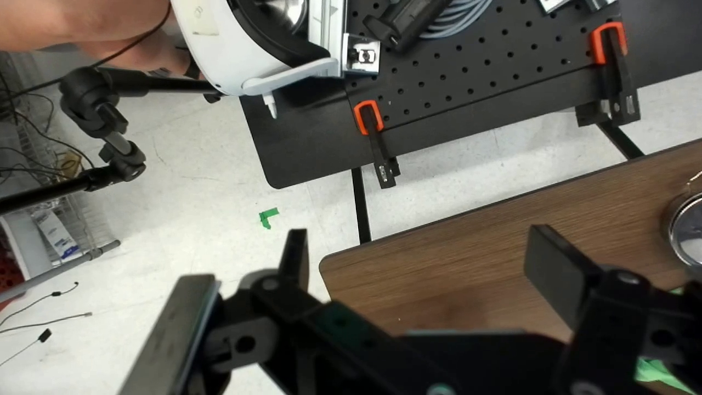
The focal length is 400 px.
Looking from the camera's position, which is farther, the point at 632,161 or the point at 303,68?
the point at 632,161

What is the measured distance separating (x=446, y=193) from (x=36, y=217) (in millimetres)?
1580

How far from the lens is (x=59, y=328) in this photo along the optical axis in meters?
1.790

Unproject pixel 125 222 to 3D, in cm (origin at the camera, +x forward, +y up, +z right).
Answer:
(160.9, -9.3, -90.6)

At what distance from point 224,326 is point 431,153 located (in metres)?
1.273

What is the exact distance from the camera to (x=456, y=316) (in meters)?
0.613

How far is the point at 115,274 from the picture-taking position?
167.0cm

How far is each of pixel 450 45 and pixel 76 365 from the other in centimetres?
212.0

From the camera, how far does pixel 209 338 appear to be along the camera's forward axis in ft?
0.320

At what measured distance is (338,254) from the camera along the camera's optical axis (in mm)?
648

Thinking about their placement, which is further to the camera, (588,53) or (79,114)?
(588,53)

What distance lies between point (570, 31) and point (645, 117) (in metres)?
0.918

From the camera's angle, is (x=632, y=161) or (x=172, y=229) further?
(x=172, y=229)

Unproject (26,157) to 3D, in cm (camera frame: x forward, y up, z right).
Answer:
(157.9, 16.2, -127.6)

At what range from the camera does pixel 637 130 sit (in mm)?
1180

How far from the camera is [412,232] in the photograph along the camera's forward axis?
24.03 inches

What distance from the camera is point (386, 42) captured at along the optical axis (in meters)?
0.481
